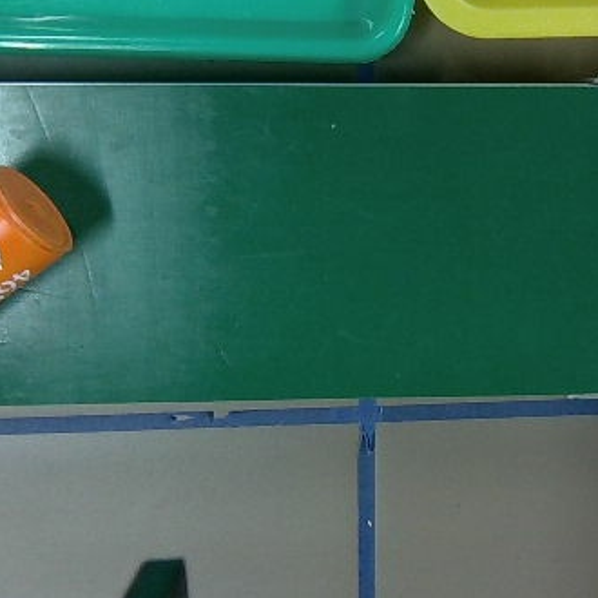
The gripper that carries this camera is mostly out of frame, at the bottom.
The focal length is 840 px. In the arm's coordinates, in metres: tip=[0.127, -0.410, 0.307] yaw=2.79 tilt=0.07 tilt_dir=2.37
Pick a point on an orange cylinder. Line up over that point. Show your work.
Orange cylinder: at (0, 232)
Where the gripper would land: (372, 323)
Error right in the picture ≈ -0.157 m
Error up in the picture ≈ 0.050 m
Picture right, in the arm's axes = (cos(yaw), sin(yaw)) = (cos(2.79), sin(2.79)) = (-0.939, 0.344)
Picture up, in the arm's axes = (-sin(yaw), cos(yaw)) = (-0.344, -0.939)
Move = error right × picture right + error up × picture up = -0.157 × (-0.939, 0.344) + 0.050 × (-0.344, -0.939) = (0.130, -0.101) m
Goal = tip + move = (0.127, -0.410) + (0.130, -0.101) = (0.257, -0.511) m
Length of the move = √(0.130² + (-0.101)²) = 0.165 m
Lined up before moving (within 0.02 m)? 0.165 ≥ 0.02, so no
